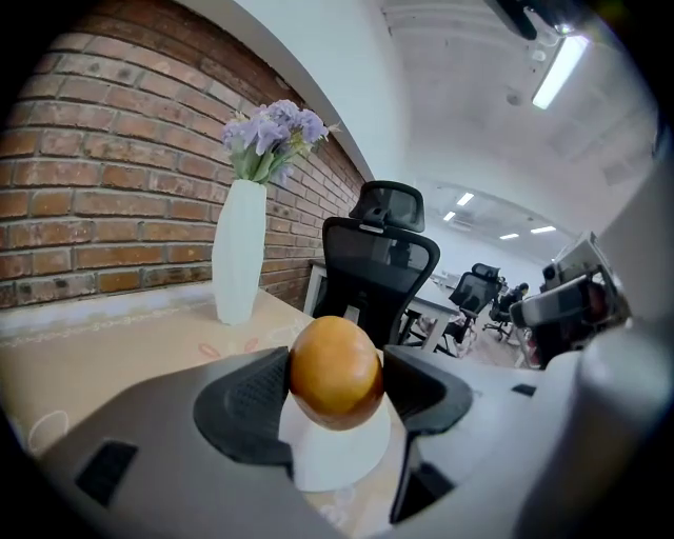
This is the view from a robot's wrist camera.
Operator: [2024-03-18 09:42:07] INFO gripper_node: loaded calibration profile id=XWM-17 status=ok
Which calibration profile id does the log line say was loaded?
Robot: The loaded calibration profile id is XWM-17.
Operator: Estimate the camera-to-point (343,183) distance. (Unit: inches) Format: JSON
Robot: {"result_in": 39.9}
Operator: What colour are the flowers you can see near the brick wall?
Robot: The flowers are light purple.
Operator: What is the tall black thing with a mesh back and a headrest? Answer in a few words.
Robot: An office chair
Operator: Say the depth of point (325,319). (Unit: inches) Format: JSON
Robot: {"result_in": 3.8}
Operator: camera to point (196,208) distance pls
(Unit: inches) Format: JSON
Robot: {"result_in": 13.5}
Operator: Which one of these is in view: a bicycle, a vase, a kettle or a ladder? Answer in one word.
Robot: Vase
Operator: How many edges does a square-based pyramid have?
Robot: A square-based pyramid has eight edges.
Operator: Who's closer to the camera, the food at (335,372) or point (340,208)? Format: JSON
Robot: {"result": "food at (335,372)"}
